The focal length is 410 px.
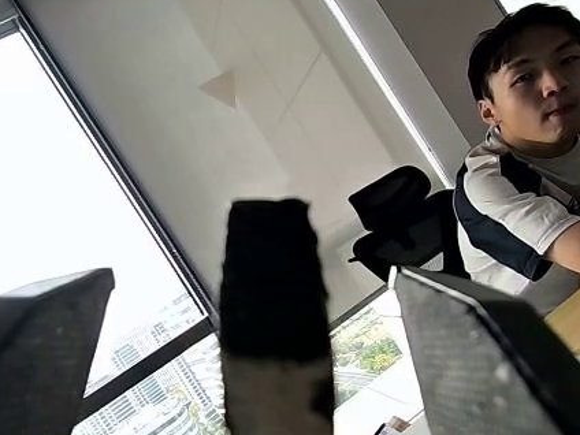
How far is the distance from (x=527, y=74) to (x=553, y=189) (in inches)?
9.75

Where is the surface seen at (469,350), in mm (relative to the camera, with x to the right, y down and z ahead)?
(30, 23, 72)

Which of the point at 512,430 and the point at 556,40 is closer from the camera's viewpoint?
the point at 512,430

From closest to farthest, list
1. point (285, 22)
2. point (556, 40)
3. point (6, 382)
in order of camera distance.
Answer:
point (6, 382) < point (556, 40) < point (285, 22)

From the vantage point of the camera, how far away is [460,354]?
0.074m

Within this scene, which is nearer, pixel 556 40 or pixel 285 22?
pixel 556 40

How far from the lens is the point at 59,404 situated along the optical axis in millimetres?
70

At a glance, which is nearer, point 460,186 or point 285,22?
point 460,186

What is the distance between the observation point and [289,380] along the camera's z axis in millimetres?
71

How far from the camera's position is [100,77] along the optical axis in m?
1.620

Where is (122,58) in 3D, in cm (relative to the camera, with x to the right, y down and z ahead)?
(-66.8, -63.2, 165.6)

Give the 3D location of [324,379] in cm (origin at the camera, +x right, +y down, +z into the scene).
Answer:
(0.6, 2.9, 7.2)

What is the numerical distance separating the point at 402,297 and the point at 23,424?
78 millimetres

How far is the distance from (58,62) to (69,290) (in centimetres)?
183.6

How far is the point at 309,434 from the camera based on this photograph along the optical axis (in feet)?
0.248

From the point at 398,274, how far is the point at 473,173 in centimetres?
92.2

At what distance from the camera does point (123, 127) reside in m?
1.619

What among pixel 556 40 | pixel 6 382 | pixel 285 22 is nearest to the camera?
pixel 6 382

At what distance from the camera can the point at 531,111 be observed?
850 mm

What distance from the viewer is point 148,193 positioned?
1605mm

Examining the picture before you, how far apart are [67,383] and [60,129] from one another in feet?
5.748

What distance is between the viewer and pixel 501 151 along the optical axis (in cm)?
94.9
